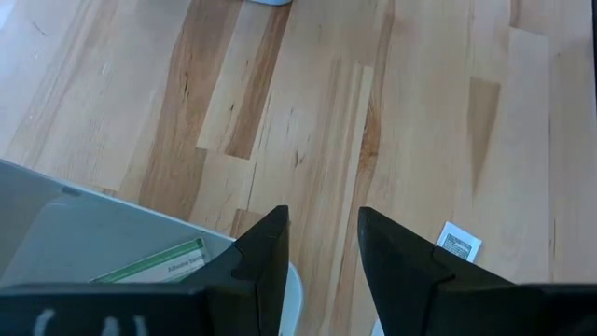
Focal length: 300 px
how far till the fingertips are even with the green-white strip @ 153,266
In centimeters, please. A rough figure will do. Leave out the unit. 8
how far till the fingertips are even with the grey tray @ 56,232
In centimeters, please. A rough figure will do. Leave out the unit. 9
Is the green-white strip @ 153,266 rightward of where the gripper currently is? no
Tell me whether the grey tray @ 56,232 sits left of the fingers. yes
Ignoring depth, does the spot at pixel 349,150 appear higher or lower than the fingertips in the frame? higher
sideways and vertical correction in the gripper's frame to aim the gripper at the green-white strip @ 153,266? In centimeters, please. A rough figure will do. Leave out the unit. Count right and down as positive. -11, 8
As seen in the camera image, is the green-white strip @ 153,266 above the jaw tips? no
